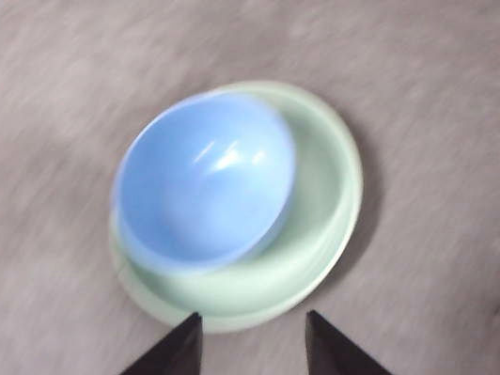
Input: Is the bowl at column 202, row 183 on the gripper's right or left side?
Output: Horizontally, the bowl at column 202, row 183 is offset from the gripper to the left.
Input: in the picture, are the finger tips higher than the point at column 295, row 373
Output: Yes.
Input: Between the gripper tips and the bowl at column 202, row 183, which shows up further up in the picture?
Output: In the picture, the bowl at column 202, row 183 appears further up.
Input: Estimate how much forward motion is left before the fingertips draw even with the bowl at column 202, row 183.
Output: The approach-axis offset between the TCP and the bowl at column 202, row 183 is 22.5cm.
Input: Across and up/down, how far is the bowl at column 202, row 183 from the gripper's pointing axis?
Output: To line the gripper up with the bowl at column 202, row 183 in its own frame, it should move 4.0cm left and 2.1cm down.
